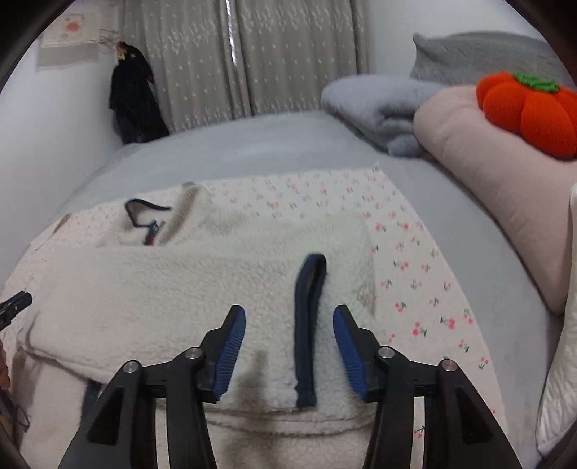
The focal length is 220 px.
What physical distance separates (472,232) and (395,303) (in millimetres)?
189

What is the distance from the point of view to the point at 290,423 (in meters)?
0.09

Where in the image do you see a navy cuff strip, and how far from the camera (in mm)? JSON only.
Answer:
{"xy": [307, 325], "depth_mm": 126}

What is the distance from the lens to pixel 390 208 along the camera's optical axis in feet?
0.95

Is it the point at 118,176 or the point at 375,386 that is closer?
the point at 375,386

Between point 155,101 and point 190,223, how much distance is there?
1.94 meters

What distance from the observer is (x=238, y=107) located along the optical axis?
1513 mm

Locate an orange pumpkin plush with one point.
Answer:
(530,112)

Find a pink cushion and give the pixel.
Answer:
(487, 173)

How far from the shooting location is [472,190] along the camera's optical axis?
0.971ft

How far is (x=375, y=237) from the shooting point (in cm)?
24.8

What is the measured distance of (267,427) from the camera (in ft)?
0.31

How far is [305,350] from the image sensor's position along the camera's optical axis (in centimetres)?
11.5

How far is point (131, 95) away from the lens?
1090 mm

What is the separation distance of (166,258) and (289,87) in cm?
185.5

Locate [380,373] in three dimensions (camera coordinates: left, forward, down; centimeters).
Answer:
(-3.3, 6.8, 4.5)

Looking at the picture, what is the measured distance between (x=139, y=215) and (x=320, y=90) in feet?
6.00

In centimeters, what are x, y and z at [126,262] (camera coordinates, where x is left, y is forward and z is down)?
(18.0, 19.3, 1.3)

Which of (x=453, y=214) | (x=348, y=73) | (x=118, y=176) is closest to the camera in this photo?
(x=453, y=214)

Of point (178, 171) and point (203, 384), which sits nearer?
point (203, 384)
